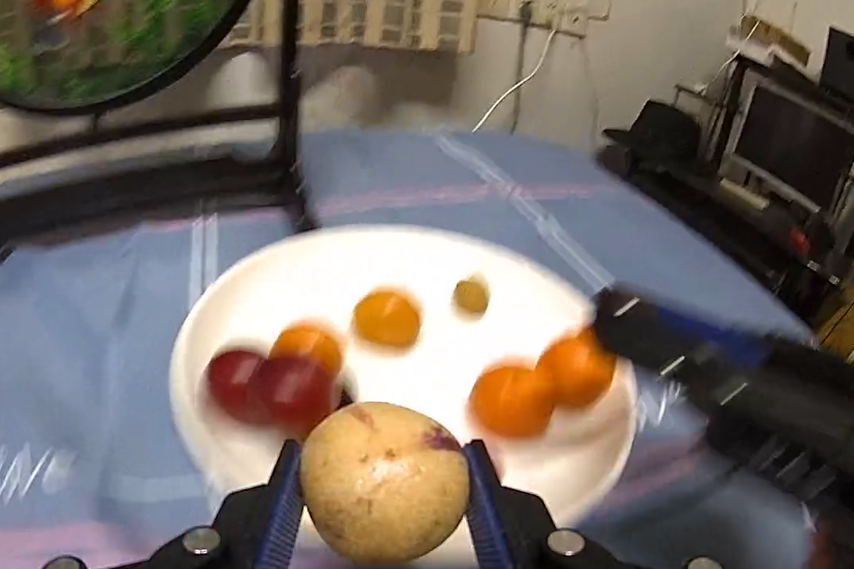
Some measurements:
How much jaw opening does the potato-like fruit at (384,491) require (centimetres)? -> 3.7cm
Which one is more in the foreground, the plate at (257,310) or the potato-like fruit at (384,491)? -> the potato-like fruit
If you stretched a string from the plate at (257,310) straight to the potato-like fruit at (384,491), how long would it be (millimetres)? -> 217mm
